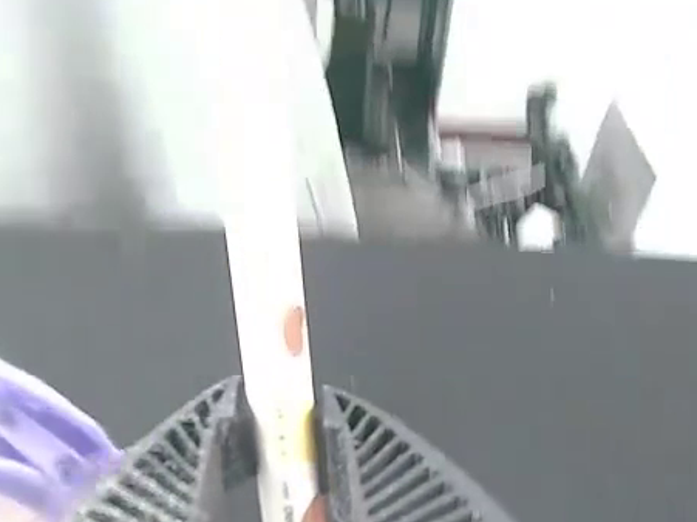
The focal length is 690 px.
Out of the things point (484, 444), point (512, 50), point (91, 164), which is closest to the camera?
point (484, 444)

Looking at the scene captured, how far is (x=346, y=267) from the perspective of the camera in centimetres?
43.7

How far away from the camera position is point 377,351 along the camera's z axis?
0.39 meters

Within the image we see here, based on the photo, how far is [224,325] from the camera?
402mm

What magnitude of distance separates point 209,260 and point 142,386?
0.10m

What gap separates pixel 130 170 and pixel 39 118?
0.07 meters

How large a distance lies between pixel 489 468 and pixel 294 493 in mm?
230

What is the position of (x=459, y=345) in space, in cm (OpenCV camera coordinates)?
(6.3, 4.8, 39.3)

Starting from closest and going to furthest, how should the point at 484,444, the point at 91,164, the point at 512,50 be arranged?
1. the point at 484,444
2. the point at 91,164
3. the point at 512,50

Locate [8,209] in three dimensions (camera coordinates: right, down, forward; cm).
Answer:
(-27.2, -4.1, 56.5)

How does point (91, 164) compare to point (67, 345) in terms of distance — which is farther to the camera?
point (91, 164)

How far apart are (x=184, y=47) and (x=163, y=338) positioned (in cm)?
22.5

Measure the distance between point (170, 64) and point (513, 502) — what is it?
14.80 inches

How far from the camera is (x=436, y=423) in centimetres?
35.4

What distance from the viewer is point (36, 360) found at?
1.248ft

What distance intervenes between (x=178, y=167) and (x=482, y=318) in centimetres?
27.6

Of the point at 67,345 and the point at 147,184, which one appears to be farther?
the point at 147,184

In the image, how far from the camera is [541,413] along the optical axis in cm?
36.0

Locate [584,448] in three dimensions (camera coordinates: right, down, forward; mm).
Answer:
(119, 94, 345)

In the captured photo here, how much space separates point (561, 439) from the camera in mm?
349

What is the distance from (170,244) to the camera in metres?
0.45

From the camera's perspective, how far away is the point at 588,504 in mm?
323
